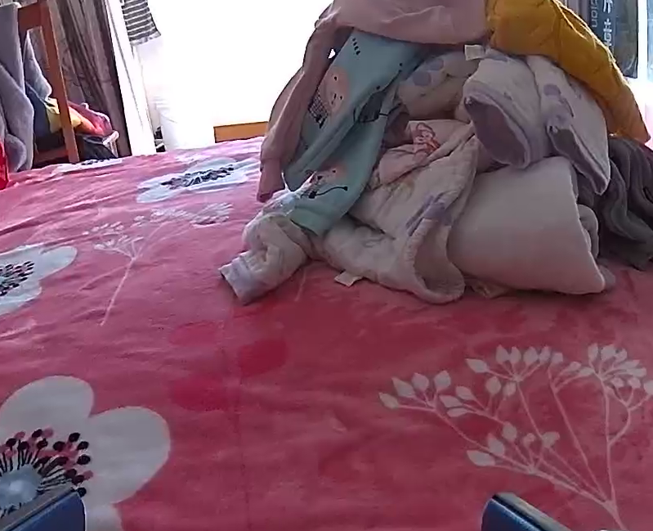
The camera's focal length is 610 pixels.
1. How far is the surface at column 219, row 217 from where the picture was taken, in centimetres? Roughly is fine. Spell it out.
eighty-one centimetres
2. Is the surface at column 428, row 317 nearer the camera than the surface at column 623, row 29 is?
yep
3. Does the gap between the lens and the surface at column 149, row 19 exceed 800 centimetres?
nope
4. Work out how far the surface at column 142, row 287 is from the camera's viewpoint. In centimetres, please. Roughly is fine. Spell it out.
sixty-two centimetres
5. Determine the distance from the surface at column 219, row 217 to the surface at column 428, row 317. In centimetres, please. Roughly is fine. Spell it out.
thirty-nine centimetres
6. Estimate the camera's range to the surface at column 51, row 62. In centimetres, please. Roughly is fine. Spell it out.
one hundred fifty-one centimetres
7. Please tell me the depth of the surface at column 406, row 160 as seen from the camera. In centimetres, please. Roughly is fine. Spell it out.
sixty-one centimetres
